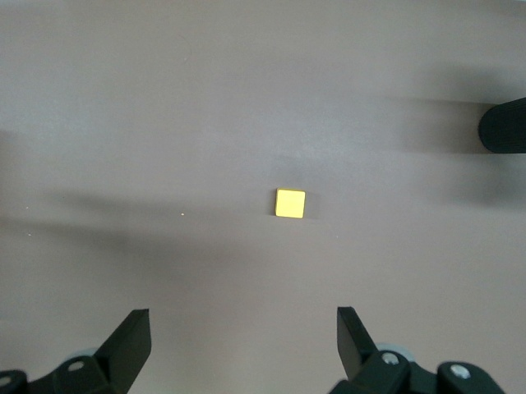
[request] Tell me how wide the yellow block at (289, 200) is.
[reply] roughly 0.051 metres
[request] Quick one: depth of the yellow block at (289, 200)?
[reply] 0.585 metres from the camera.
